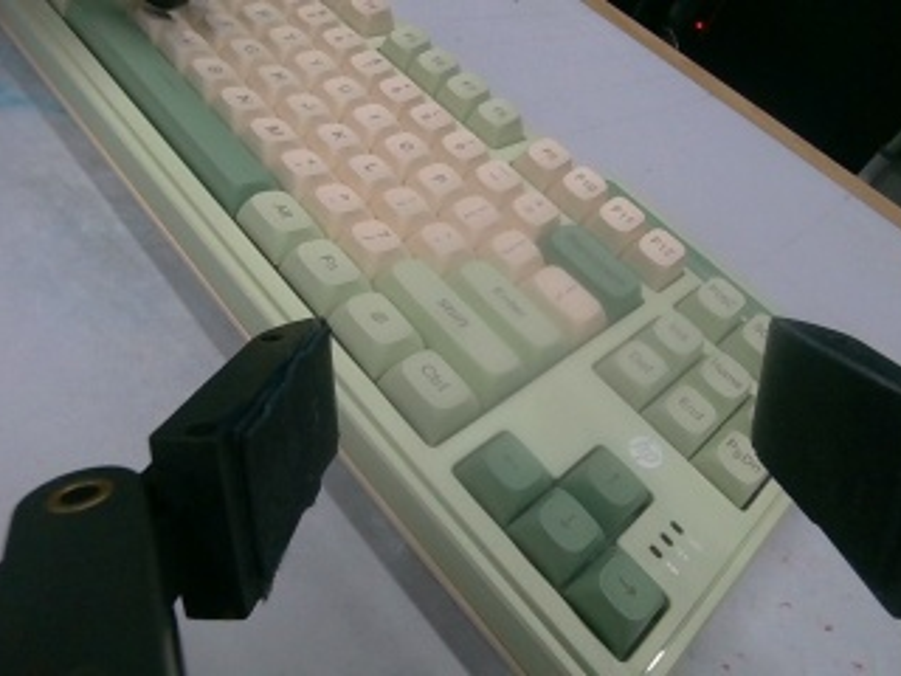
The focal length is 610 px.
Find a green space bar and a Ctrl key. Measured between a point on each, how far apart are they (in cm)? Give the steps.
Green space bar: at (235, 176), depth ≈ 18.3 cm
Ctrl key: at (420, 384), depth ≈ 15.5 cm
Gap across the image ≈ 8.5 cm
Depth gap = 18.3 - 15.5 = 2.8 cm
Total distance = sqrt(gap across the image^2 + depth gap^2) = sqrt(8.5^2 + 2.8^2) = 8.9 cm
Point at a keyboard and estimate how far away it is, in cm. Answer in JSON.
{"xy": [364, 198], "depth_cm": 20.0}
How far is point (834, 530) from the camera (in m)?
0.08
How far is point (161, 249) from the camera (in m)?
0.19
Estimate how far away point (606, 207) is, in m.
0.22
